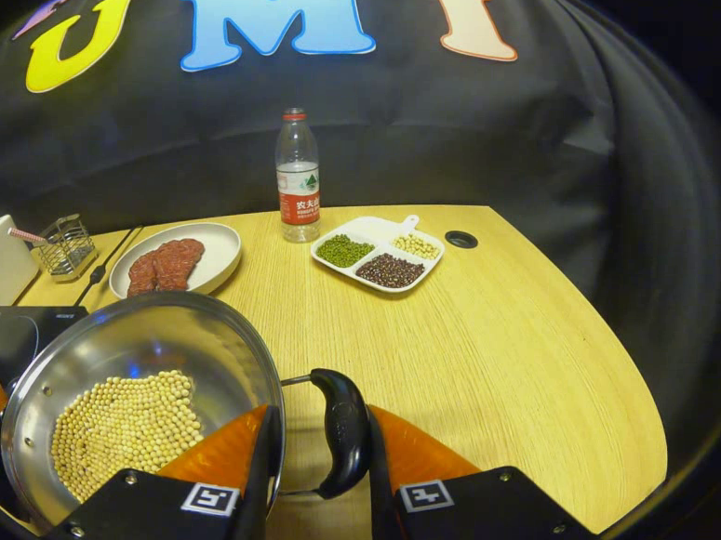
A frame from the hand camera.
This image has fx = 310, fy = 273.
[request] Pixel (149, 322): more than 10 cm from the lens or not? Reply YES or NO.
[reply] YES
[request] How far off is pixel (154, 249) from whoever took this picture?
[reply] Estimated at 39.8 cm.
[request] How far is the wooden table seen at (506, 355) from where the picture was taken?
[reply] That's 27.5 cm.
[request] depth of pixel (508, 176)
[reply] Roughly 55.7 cm.
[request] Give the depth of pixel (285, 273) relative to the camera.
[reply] It's 38.5 cm away.
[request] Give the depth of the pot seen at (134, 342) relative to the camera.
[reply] It's 19.3 cm away.
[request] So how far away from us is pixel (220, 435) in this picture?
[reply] Depth: 9.2 cm.
